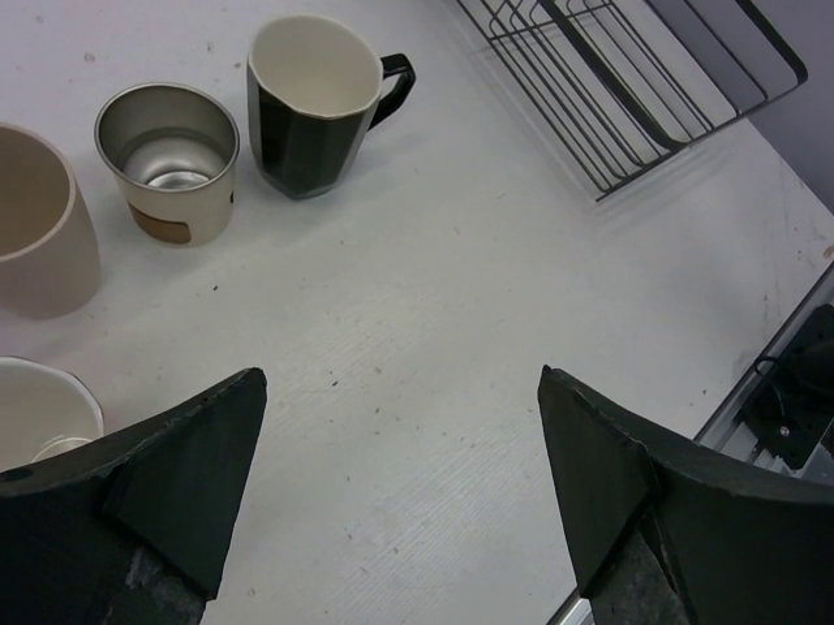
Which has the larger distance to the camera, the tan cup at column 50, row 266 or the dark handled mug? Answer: the dark handled mug
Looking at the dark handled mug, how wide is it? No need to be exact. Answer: 8 cm
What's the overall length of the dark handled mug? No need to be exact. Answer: 12 cm
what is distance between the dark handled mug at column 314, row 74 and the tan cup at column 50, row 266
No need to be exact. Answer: 19 cm
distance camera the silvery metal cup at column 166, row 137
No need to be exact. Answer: 33 cm
